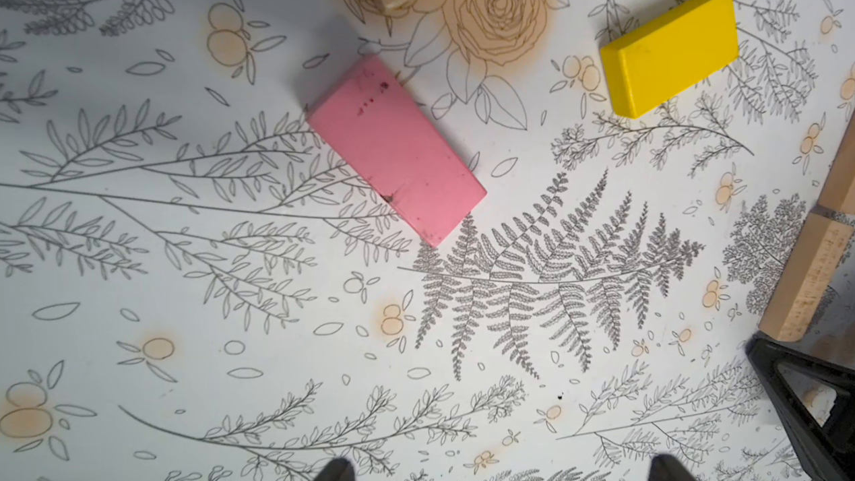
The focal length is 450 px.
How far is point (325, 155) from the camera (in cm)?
15.6
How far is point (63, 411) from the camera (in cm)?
15.0
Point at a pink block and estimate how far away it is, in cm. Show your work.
Location: (370, 122)
Edge pixels: (337, 84), (467, 214)
Size in the image = √((467 − 337)² + (214 − 84)²) = 184 px
Actual size ≈ 6.0 cm
Depth = focal length × actual size ÷ size in the image = 450 × 6.0 ÷ 184 = 14.7 cm
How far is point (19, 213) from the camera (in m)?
0.129
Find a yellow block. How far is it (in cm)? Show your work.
Location: (684, 46)
Edge pixels: (609, 88), (734, 20)
Size in the image = √((734 − 609)² + (88 − 20)²) = 142 px
Actual size ≈ 6.0 cm
Depth = focal length × actual size ÷ size in the image = 450 × 6.0 ÷ 142 = 19.0 cm
